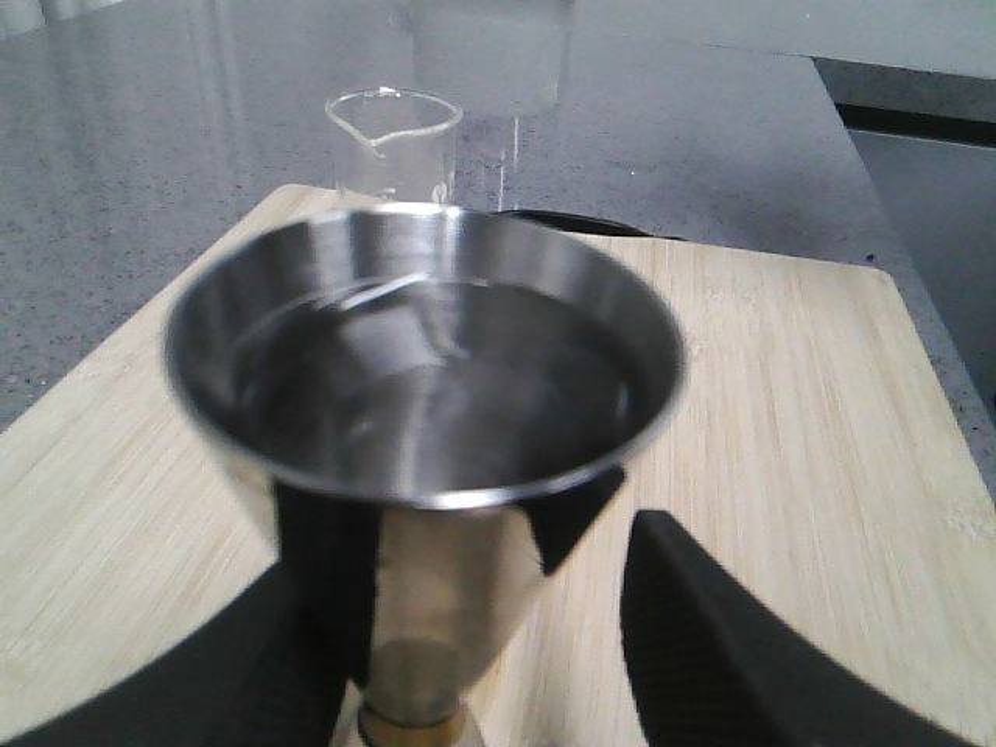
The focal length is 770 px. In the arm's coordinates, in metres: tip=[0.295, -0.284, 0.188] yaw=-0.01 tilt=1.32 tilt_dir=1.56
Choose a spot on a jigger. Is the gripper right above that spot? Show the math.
Jigger: pixel (424, 375)
Where the gripper would land: (496, 560)
Gap right in the image: about -0.011 m
Gap up in the image: about 0.008 m
Image right, in the arm's axes = (cos(yaw), sin(yaw)) = (cos(-0.01), sin(-0.01)) = (1.000, -0.010)
Image up, in the arm's axes = (-sin(yaw), cos(yaw)) = (0.010, 1.000)
Move = gap right * image right + gap up * image up = -0.011 * (1.000, -0.010) + 0.008 * (0.010, 1.000) = (-0.011, 0.008) m
Target = tip + move = (0.295, -0.284) + (-0.011, 0.008) = (0.284, -0.276) m
Length of the move = sqrt((-0.011)^2 + 0.008^2) = 0.014 m
Lined up (within 0.02 m)? 0.014 < 0.02, so yes
